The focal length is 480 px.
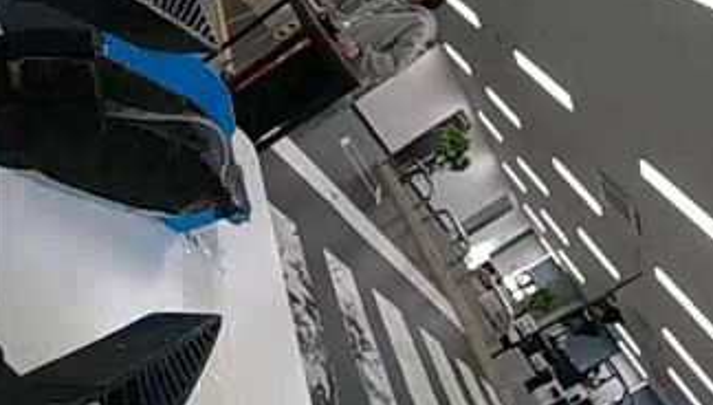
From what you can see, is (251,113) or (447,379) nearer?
(251,113)

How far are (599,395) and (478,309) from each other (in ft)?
8.02

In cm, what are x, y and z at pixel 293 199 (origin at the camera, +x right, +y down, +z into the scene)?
(-45.6, -2.8, 358.6)

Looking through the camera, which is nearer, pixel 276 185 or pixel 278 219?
pixel 278 219

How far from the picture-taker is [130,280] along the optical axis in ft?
1.50

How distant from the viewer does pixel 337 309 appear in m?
3.04

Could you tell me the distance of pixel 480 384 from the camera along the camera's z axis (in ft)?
18.42

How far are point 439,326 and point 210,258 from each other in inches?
202.19

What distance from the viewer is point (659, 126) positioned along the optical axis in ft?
12.23

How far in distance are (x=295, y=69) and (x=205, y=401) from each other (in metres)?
1.88

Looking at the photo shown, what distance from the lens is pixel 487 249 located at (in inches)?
269.49

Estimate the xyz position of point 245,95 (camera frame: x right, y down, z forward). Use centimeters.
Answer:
(-50.3, -48.9, 220.2)

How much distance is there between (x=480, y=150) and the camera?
680.7cm

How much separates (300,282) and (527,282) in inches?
192.70

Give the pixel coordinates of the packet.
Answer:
(139, 150)

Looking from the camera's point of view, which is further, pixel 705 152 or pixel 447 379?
pixel 447 379

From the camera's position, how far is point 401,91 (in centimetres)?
672.5

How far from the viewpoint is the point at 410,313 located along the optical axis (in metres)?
4.60
